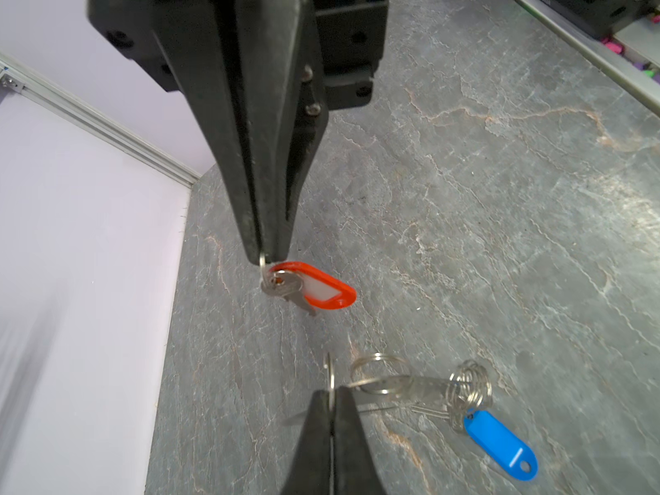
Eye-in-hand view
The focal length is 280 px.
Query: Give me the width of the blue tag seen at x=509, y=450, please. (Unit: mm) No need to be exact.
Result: about 21 mm
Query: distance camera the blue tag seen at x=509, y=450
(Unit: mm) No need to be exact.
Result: about 186 mm
